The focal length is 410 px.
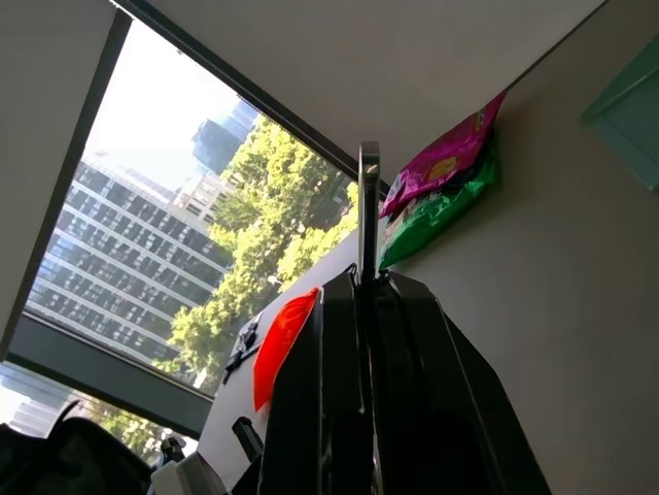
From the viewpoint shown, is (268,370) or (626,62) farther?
(268,370)

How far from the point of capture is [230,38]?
0.77m

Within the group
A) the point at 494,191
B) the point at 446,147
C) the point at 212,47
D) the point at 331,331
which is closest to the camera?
the point at 331,331

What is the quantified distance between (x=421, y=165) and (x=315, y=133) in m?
0.32

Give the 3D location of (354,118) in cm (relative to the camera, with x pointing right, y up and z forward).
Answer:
(5.0, 26.5, 77.7)

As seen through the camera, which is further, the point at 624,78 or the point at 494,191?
the point at 494,191

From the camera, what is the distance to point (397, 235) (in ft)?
1.78

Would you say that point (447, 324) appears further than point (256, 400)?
No

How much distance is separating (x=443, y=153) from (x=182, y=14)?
0.59 metres

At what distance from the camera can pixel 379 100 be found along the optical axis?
0.73m

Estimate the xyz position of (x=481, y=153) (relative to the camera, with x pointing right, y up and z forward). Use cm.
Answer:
(18.8, 12.8, 49.9)

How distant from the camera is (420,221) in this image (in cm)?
51.8

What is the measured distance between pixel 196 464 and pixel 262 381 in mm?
417

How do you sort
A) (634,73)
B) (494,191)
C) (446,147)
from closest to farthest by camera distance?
(634,73)
(494,191)
(446,147)

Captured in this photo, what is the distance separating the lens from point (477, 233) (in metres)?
0.46

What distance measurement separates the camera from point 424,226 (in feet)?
1.69

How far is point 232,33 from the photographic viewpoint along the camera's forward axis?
76.5cm

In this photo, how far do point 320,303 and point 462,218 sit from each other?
18.23 inches

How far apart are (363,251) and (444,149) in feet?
1.78

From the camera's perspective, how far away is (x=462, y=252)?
464mm

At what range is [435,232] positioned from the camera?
51.8 cm

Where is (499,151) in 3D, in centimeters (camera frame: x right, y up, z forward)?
(22.0, 13.6, 52.1)

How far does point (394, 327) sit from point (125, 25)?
1.08 metres
